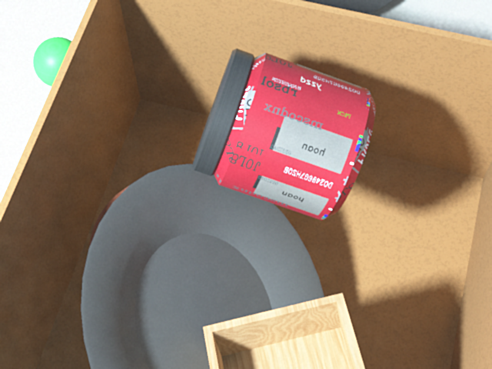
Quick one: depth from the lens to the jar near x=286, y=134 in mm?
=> Approximately 526mm.
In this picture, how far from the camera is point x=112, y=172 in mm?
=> Approximately 725mm.
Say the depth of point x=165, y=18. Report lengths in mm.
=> Approximately 644mm.
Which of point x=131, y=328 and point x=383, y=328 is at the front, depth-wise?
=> Point x=131, y=328.
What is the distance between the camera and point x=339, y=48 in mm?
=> Approximately 619mm.
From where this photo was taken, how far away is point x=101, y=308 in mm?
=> Approximately 502mm.
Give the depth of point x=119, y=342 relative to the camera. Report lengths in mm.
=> Approximately 506mm.
